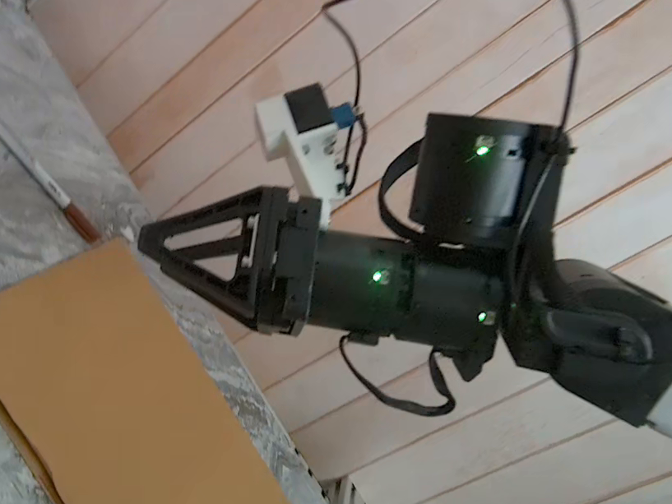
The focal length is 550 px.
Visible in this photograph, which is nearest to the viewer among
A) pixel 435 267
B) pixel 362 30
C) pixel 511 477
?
pixel 435 267

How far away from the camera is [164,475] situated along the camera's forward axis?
39.8 centimetres

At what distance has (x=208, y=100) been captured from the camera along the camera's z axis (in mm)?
646

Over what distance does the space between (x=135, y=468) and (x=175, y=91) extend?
0.429m

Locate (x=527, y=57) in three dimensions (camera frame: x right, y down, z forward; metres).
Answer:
(0.186, -0.187, 0.627)

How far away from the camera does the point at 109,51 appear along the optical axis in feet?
2.088

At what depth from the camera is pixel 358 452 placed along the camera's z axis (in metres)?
0.724

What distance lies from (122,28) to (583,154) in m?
0.527

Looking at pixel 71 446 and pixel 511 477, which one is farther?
pixel 511 477

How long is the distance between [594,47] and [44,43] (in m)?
0.572

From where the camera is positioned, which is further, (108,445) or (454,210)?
(108,445)

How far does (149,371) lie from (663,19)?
576mm

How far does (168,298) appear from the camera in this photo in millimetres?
539

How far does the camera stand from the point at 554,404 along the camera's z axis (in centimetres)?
69.7

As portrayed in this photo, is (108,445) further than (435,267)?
Yes

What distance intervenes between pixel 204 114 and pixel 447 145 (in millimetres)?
420

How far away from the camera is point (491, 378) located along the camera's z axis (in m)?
0.696

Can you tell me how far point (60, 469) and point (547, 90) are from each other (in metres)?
0.569

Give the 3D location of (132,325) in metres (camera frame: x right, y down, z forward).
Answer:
(-0.176, 0.060, 0.450)

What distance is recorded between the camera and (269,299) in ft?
0.951

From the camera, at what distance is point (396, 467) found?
72.5 centimetres

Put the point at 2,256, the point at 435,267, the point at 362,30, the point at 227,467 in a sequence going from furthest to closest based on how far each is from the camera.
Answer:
the point at 362,30 > the point at 227,467 > the point at 2,256 > the point at 435,267

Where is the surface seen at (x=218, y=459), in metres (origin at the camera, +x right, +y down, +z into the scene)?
(-0.106, 0.171, 0.475)
